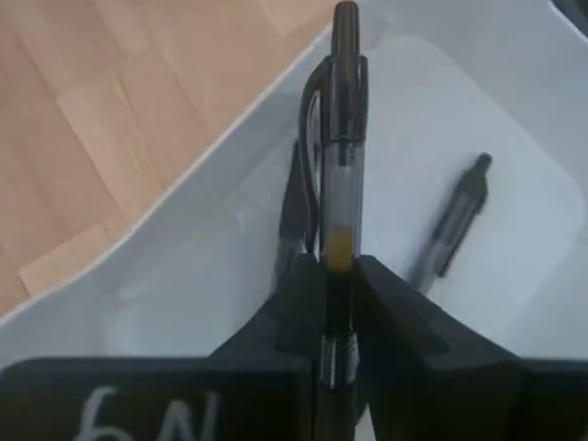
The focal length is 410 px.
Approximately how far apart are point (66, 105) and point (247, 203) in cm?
8.4

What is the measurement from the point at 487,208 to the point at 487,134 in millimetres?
32

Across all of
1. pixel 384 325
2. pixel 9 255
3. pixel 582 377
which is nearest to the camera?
pixel 582 377

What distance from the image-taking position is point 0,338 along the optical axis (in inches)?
6.32

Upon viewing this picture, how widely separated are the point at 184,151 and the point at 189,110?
1.7cm

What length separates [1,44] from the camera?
16.7cm

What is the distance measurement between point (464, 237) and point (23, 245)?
0.582ft

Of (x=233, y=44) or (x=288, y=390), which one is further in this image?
(x=233, y=44)

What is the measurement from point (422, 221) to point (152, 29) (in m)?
0.138

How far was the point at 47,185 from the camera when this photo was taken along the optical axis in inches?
6.51

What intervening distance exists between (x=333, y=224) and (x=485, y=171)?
4.35 inches

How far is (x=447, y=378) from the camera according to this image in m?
0.054

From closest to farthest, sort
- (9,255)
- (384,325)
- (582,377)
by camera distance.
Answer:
(582,377), (384,325), (9,255)

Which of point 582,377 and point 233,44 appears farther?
point 233,44

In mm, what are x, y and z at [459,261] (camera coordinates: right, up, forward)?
(69, -17, 172)

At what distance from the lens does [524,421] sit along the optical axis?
0.124ft

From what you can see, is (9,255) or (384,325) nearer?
(384,325)

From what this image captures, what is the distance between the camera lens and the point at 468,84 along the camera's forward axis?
17.7cm

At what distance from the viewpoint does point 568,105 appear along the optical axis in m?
0.154

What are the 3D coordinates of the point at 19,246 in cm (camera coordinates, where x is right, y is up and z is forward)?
(-10.9, -1.0, 16.3)

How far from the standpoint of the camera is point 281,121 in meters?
0.172

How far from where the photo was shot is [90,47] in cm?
16.9

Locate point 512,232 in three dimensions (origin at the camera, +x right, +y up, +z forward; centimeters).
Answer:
(9.2, -0.5, 17.3)
